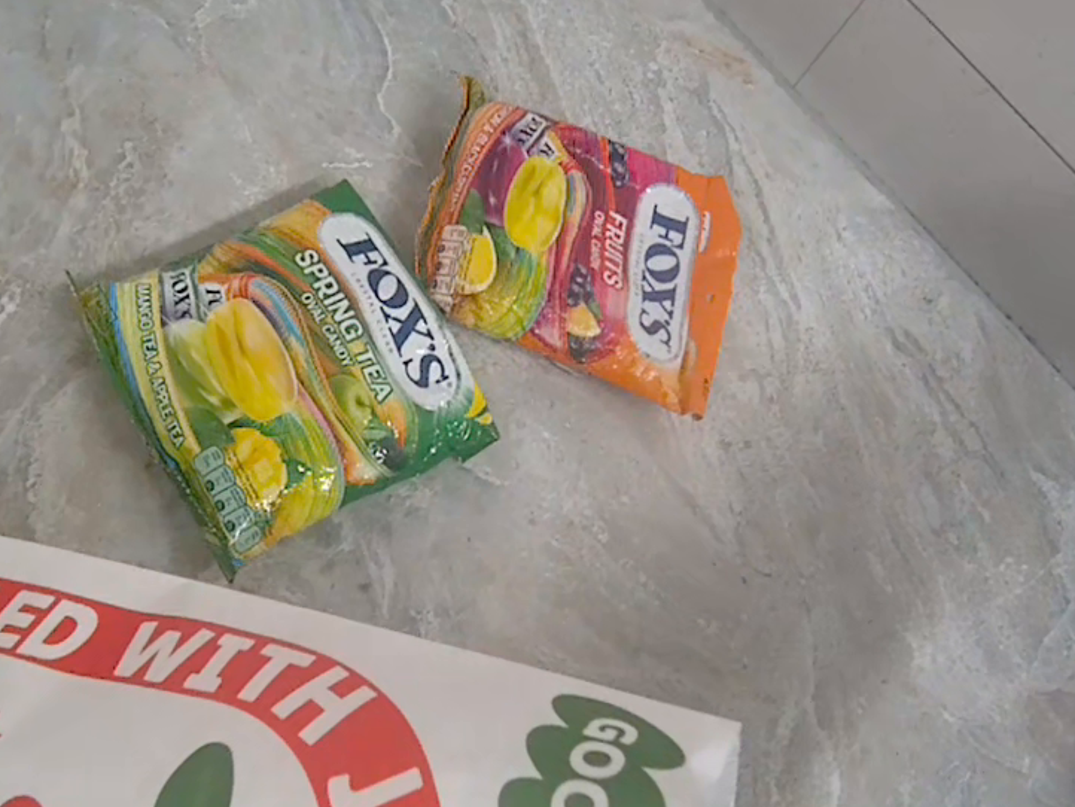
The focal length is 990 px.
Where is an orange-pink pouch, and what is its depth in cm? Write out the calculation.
Pixel: (584, 241)
Endpoints: (431, 196), (728, 307)
Size in the image = sqrt((728 - 431)^2 + (307 - 196)^2) = 317 px
Actual size ≈ 16.3 cm
Distance from the camera = focal length * actual size / size in the image = 990 * 16.3 / 317 = 50.9 cm
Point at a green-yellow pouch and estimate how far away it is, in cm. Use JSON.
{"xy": [291, 369], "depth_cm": 41.4}
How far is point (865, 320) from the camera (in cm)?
56.9
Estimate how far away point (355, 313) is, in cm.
43.4
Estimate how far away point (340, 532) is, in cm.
43.5
